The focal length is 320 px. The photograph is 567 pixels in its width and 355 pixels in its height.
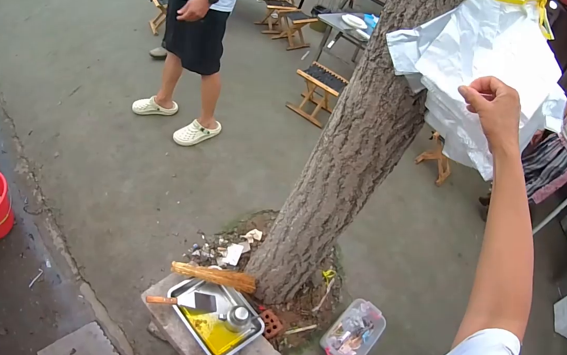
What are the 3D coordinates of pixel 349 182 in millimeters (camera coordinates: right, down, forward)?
(170, 12, 826)

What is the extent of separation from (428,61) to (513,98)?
0.511ft

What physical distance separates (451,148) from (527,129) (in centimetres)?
20.4

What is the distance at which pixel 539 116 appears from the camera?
38.9cm

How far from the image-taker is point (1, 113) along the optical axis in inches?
68.23

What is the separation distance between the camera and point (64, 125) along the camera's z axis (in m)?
1.814

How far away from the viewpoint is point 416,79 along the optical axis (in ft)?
1.958

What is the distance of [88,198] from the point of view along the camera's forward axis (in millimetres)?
1588

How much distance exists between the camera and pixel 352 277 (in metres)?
1.617

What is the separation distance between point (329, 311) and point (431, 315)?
1.924 ft

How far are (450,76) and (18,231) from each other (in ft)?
6.430

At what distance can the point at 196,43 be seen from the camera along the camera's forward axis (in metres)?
1.368

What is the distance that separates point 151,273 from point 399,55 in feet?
4.475

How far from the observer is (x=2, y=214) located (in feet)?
3.858

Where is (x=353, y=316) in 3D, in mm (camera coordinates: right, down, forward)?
(327, 624, 1346)

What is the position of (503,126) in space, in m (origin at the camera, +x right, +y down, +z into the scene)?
(0.306, -0.070, 0.366)

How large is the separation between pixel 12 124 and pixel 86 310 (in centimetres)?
152.5

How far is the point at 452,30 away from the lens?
16.87 inches
